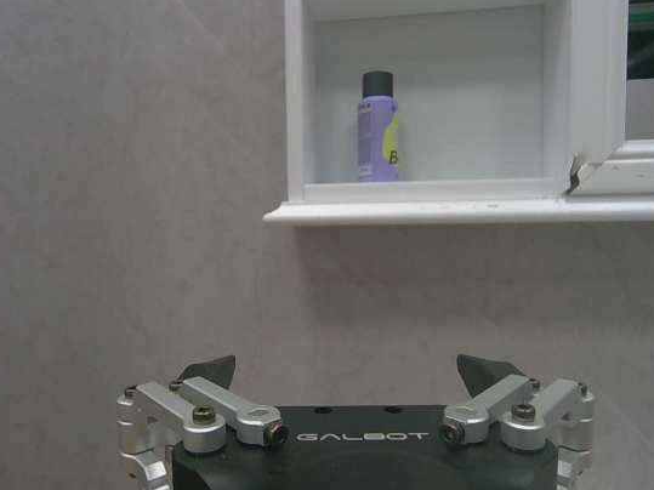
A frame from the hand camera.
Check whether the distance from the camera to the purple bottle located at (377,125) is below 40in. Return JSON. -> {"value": true}
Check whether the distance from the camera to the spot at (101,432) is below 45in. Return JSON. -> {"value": true}
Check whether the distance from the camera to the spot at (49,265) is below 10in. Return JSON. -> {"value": false}
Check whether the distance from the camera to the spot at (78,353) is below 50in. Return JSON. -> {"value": true}
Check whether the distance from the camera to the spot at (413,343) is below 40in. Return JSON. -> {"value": true}
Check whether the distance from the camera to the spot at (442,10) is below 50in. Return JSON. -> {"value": true}
